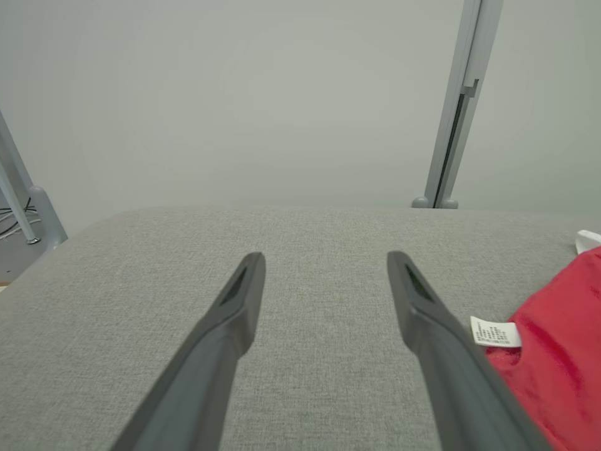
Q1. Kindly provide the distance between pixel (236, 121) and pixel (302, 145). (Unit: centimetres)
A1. 14.7

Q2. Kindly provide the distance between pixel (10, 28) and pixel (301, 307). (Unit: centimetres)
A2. 82.2

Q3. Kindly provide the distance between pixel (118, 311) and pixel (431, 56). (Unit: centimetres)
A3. 64.6

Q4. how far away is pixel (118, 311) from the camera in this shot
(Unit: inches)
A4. 10.1

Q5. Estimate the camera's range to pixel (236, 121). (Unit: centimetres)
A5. 68.4

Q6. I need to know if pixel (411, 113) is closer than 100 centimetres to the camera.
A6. Yes

